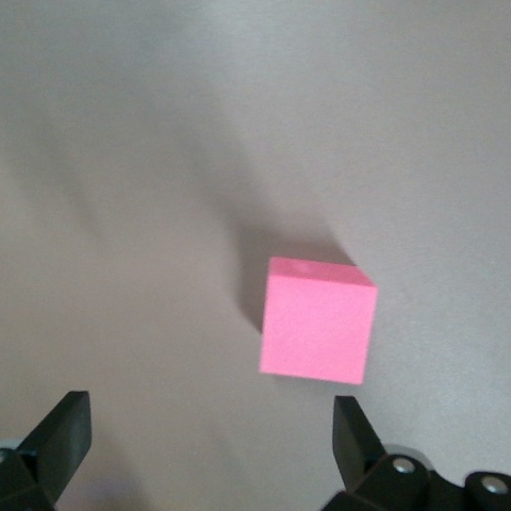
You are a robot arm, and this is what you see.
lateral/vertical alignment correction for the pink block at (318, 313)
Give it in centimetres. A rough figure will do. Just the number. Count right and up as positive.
(5, 3)
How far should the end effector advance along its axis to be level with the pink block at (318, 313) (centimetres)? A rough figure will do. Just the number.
7
